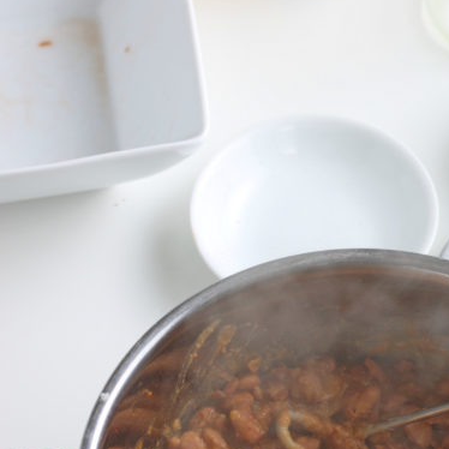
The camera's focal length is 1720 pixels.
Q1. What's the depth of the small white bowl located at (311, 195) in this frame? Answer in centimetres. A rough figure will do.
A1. 70 centimetres.

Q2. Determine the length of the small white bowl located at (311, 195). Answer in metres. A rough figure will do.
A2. 0.10 metres.

